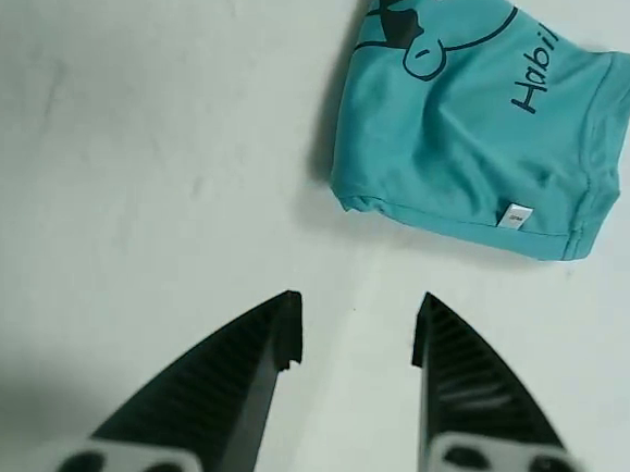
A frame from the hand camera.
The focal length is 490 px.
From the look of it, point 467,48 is 0.277 m from the camera.
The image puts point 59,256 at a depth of 0.266 m.
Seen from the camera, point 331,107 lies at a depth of 0.287 m.
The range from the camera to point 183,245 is 0.276 m.
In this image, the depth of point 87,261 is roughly 0.269 m.
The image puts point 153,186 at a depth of 0.273 m.
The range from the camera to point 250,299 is 0.282 m.
